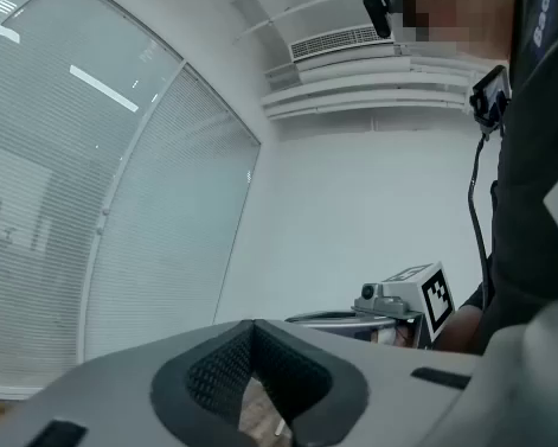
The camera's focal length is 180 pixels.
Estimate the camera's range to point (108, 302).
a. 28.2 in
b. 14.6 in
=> a.
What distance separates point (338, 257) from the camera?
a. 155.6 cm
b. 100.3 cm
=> a.
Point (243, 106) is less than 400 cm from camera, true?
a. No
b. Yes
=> b.
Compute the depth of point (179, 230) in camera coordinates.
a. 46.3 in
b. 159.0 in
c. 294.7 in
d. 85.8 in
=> a.
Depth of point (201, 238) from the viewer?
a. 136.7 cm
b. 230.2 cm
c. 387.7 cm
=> a.
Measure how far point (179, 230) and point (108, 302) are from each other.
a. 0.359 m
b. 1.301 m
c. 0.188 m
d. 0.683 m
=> d.
